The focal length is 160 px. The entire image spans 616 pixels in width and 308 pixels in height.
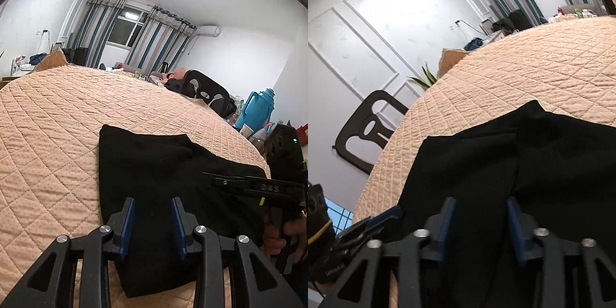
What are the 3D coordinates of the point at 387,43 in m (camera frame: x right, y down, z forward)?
(-0.844, -1.181, 1.331)

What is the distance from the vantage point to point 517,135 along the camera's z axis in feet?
0.46

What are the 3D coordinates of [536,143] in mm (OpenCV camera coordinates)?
(62, -9, 126)

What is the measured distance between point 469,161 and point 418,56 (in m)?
1.97

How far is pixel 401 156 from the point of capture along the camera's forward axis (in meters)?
0.34

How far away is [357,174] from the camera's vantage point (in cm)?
121.7

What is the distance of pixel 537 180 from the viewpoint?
0.11 m

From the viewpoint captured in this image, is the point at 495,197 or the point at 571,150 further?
the point at 495,197

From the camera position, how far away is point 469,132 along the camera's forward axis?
189 mm

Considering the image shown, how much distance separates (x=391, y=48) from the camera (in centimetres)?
138.4

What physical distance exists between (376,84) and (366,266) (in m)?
1.67

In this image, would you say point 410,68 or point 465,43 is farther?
point 465,43

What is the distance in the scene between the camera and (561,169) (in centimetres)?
9.8

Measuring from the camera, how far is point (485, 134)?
0.17m

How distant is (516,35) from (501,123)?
45.5cm

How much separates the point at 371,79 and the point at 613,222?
1742 mm

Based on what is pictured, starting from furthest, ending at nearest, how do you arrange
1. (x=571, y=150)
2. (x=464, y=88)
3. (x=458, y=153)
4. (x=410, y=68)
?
(x=410, y=68) → (x=464, y=88) → (x=458, y=153) → (x=571, y=150)

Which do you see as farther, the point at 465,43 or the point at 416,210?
the point at 465,43

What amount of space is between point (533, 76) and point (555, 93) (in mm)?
67

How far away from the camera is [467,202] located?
13.5 cm

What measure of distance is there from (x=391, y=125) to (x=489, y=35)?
2.35m

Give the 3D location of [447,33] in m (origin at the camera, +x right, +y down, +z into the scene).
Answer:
(-0.269, -1.805, 1.948)

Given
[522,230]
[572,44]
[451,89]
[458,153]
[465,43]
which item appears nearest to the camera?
[522,230]
